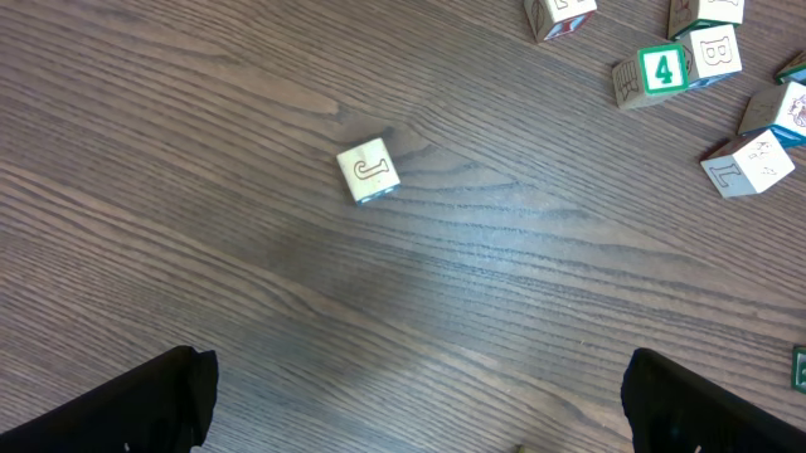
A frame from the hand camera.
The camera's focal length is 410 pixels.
**Along the direction of approach, how far does the pale wooden cube at x=365, y=162 lie ahead of the tips?
A) 0.08 meters B) 0.17 meters C) 0.04 meters**
B

**Give the lateral move that would center the gripper on the pale wooden cube at x=365, y=162.
A) left by 0.02 meters B) right by 0.02 meters**
A

